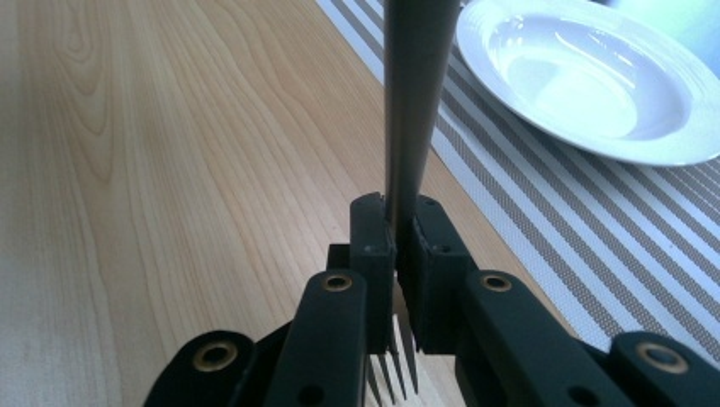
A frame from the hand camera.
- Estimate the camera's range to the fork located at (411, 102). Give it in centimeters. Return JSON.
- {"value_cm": 5.8}
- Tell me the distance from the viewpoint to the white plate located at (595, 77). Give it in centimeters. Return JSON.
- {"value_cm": 31.8}
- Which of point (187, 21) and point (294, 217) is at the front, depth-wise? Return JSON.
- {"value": "point (294, 217)"}
